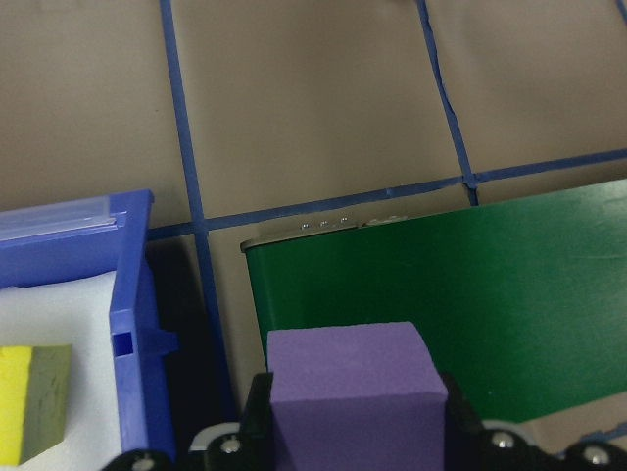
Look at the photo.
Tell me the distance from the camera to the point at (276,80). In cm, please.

Around 40.9 cm.

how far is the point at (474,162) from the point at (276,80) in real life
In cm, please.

Estimated: 19.5 cm.

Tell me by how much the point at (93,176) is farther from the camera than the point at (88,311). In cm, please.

Just about 5.6 cm.

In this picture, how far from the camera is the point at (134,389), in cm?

The camera is 20.8 cm from the point at (134,389).

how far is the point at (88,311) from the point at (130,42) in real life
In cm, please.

Roughly 24.0 cm in a straight line.

